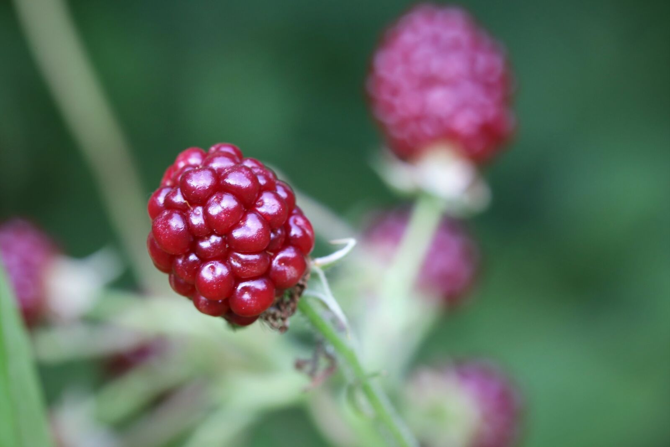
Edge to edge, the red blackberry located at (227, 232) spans 1.4 cm.
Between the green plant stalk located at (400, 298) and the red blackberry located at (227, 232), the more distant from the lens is the green plant stalk.
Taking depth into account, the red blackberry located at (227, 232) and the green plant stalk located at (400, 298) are 3.9 cm apart.
